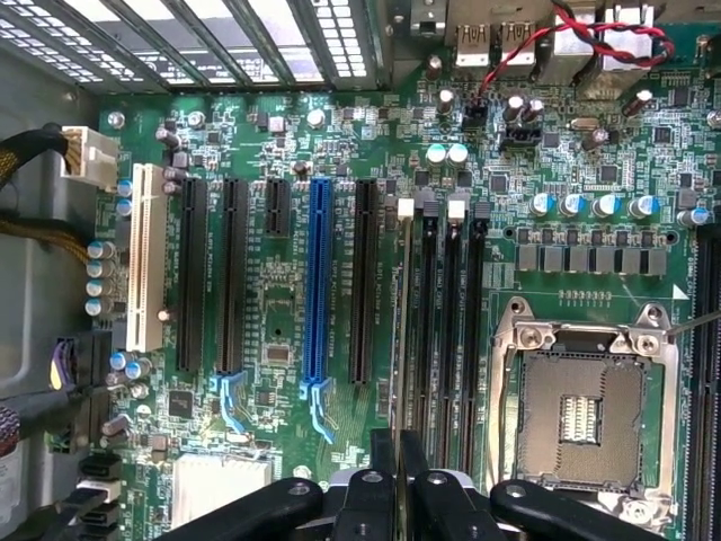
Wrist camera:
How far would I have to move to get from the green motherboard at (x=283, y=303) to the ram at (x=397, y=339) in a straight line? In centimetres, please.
5.6 cm
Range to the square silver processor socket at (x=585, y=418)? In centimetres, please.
19.0 cm
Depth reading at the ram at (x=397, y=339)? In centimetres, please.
20.0 cm
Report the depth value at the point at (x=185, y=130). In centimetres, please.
21.4 cm
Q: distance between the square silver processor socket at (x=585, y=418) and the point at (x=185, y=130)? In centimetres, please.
22.6 cm
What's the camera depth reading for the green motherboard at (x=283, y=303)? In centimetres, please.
20.8 cm
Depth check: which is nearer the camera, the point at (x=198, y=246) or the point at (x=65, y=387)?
the point at (x=65, y=387)
